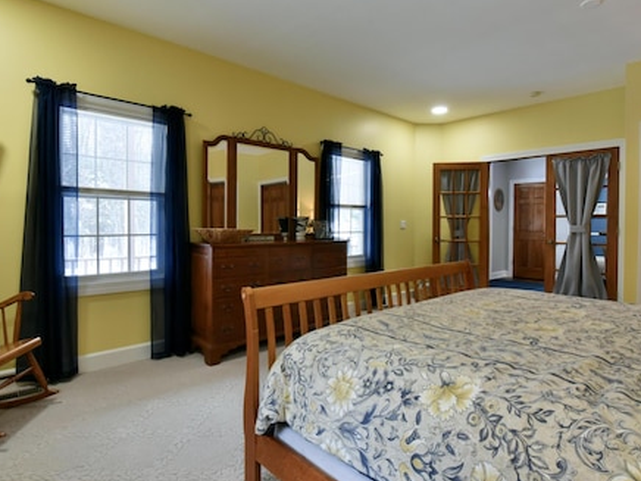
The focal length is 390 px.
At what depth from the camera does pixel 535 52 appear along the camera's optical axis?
3342 mm

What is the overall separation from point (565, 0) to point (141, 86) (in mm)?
3262

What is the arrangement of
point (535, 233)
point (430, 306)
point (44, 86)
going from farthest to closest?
point (535, 233) > point (44, 86) > point (430, 306)

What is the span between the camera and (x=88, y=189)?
3.04 m

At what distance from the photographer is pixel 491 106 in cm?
490

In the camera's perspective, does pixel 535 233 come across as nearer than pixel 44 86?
No

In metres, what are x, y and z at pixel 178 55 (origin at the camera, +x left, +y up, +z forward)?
(1.26, 1.65, 3.41)

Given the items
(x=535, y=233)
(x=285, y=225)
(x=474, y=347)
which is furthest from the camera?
(x=535, y=233)

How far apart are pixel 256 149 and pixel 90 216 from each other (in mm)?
1614

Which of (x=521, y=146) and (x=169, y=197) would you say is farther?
(x=521, y=146)

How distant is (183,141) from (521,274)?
22.4ft

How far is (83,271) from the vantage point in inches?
120

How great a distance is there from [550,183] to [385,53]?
9.29 ft

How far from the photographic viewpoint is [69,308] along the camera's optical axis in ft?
9.48

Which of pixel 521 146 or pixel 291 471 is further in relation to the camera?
pixel 521 146

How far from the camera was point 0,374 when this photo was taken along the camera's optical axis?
2.76m

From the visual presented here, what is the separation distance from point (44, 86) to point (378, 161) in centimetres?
358

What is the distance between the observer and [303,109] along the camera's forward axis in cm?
437

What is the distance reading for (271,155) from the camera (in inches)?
159

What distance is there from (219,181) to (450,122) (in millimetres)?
3719

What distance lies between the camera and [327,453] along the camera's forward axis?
4.61 feet

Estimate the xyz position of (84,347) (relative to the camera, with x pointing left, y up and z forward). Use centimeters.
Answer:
(182, -83, 306)

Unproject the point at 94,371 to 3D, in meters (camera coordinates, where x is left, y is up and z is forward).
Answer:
(1.75, -1.01, 3.07)
